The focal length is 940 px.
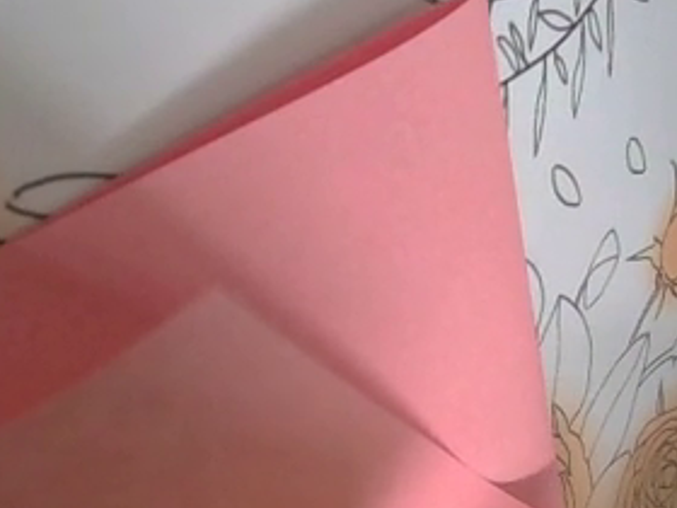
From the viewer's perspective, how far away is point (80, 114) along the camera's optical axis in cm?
6.4

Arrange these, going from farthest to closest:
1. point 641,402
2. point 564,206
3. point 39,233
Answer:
point 641,402 → point 564,206 → point 39,233

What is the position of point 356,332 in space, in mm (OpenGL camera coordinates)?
(2, -7, -84)

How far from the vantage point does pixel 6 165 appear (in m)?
0.061

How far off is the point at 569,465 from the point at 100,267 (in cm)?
7.7

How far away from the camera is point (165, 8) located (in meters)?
0.067

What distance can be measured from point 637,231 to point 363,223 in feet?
0.179

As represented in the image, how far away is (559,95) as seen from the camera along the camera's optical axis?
0.104m

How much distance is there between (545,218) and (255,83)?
0.045 metres

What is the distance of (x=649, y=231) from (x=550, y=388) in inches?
1.05

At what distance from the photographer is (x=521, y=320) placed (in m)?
0.101

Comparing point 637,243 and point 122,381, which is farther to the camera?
point 637,243

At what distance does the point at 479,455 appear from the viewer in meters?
0.100

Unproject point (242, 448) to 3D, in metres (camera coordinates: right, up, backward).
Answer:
(-0.008, -0.016, -0.075)

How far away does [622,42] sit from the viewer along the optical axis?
4.40 inches

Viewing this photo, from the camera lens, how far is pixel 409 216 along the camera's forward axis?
8.5cm

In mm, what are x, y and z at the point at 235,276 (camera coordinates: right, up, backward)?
(-8, -2, -74)

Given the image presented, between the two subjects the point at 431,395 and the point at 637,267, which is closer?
the point at 431,395

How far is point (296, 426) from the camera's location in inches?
3.10

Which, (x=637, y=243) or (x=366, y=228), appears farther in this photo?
(x=637, y=243)

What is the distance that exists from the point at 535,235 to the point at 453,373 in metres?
0.021

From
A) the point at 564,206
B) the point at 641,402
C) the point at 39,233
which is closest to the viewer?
the point at 39,233
